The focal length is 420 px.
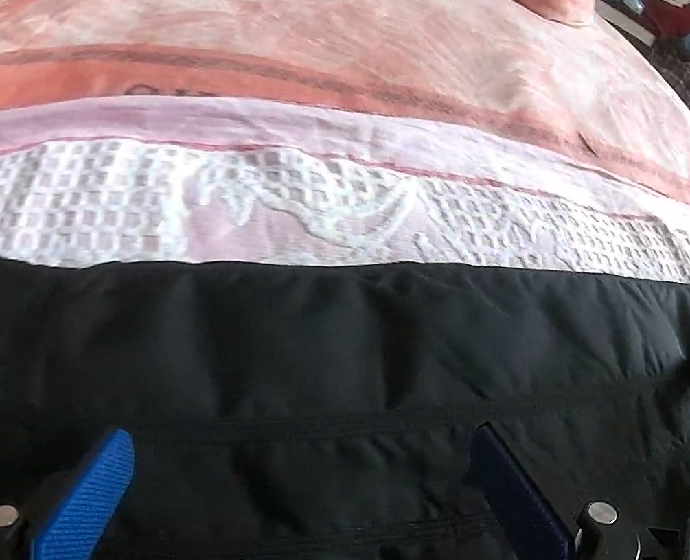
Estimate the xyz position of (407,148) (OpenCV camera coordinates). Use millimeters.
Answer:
(39, -81, 252)

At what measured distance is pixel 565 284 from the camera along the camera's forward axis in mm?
214

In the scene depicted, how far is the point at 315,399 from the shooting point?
15.3 centimetres

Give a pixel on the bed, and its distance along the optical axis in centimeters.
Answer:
[234, 42], 28.8 centimeters

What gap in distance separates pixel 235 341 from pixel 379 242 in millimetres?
91

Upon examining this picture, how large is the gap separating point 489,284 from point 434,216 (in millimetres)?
52

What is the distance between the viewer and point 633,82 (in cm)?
50.6

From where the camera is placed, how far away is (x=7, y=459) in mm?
106

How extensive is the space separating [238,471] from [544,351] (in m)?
0.15

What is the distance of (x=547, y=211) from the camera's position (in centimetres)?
25.8

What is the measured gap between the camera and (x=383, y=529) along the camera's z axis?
13.4 cm

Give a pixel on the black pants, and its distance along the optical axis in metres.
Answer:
(302, 372), 0.157 metres

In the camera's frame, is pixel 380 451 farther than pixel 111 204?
No

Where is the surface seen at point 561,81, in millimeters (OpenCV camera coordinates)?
(249, -226, 398)

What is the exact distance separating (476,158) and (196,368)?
217mm

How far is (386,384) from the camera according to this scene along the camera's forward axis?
162 millimetres

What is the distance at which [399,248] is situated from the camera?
0.21m

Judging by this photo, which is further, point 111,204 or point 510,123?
point 510,123

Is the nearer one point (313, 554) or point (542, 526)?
point (542, 526)
